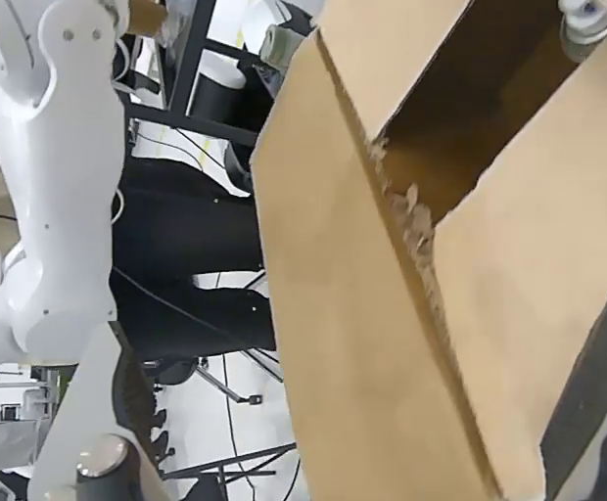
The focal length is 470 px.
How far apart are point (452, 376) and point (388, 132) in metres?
0.139

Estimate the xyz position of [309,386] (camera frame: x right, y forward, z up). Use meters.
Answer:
(0.001, 0.271, -0.082)

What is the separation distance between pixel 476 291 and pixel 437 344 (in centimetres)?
3.0

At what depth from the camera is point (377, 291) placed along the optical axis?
23.1cm

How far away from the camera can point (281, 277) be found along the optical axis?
0.319m

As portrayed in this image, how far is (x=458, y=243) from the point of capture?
7.73 inches

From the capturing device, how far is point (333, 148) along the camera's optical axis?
0.921 ft

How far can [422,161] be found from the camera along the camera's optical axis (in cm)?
26.2

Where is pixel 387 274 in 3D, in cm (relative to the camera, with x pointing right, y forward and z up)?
(3.8, 22.7, -1.5)

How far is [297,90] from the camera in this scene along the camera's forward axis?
0.332 metres

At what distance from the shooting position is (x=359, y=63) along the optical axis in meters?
0.272

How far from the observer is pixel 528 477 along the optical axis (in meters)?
0.153

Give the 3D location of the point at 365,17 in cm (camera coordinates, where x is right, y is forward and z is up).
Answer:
(3.2, 27.2, 13.0)

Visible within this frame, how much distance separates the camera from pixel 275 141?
1.161 feet
